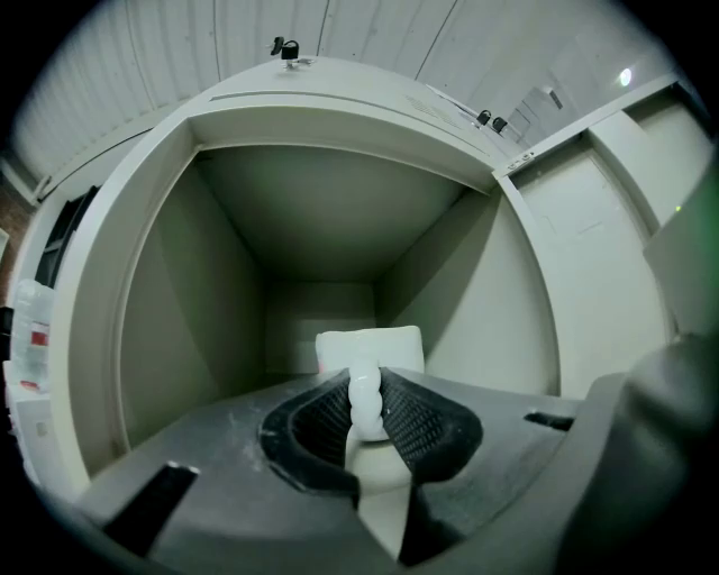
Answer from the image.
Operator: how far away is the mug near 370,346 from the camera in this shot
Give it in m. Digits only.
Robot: 0.127
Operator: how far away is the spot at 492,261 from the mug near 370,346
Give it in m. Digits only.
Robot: 0.146
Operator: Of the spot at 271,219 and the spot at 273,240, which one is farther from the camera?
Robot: spot at 273,240
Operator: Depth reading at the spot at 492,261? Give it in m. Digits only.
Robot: 0.145
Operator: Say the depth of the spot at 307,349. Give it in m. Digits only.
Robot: 0.384
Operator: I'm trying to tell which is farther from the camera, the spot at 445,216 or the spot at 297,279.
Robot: spot at 297,279
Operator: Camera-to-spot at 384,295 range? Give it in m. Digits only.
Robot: 0.403
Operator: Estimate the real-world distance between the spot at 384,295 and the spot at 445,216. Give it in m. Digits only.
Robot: 0.236
